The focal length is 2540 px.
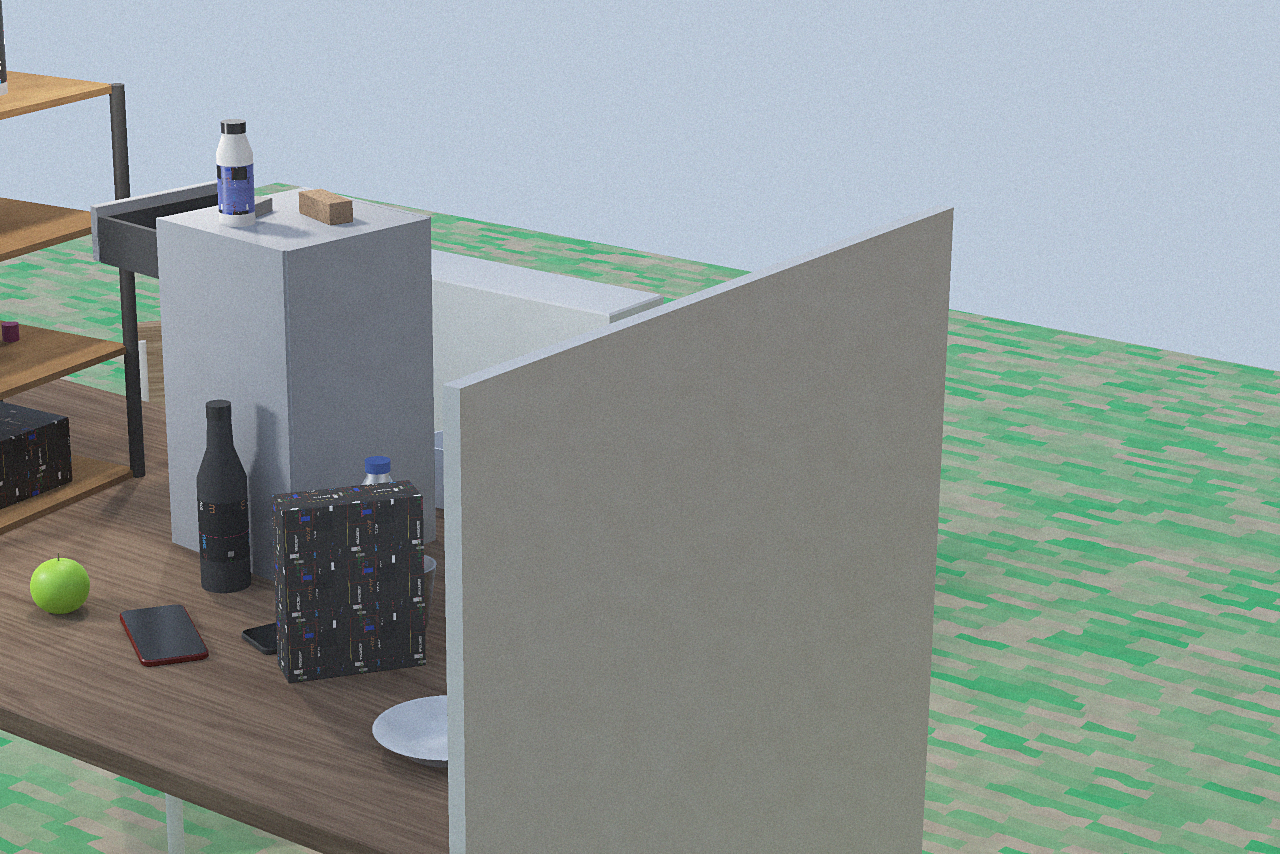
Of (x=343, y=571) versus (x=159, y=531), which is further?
(x=159, y=531)

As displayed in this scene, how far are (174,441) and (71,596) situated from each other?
285 millimetres

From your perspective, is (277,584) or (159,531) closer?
(277,584)

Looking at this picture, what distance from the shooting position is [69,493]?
11.069ft

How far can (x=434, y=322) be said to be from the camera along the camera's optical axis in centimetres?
468.5

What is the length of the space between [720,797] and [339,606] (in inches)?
18.53

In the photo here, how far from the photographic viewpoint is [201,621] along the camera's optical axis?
298.7cm

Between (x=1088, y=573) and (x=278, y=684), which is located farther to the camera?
(x=1088, y=573)

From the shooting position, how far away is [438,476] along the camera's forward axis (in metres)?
3.349

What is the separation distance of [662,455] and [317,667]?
0.549 meters

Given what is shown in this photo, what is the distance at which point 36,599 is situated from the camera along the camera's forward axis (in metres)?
2.983

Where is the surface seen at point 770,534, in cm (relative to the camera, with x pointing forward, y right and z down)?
(271.0, 13.9, 11.4)

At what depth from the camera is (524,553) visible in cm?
235.3

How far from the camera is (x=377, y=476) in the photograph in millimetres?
2980

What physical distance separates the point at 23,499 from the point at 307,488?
49.9cm

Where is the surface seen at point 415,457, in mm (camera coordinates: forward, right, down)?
(3190, -281, 38)

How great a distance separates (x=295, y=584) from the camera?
2.787 meters
